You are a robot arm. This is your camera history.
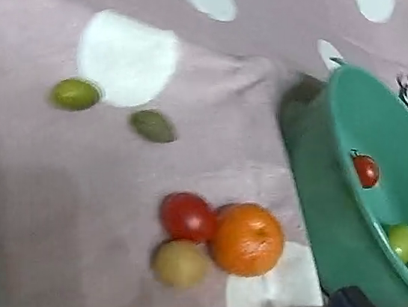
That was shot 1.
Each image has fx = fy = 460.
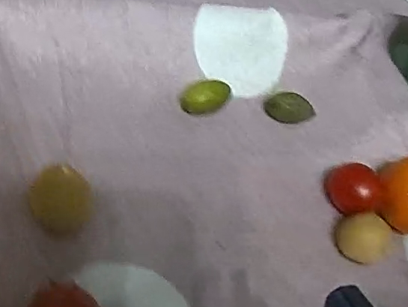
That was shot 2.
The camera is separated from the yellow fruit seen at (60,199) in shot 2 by 18 centimeters.
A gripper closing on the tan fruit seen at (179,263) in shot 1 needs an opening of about 3 centimeters.
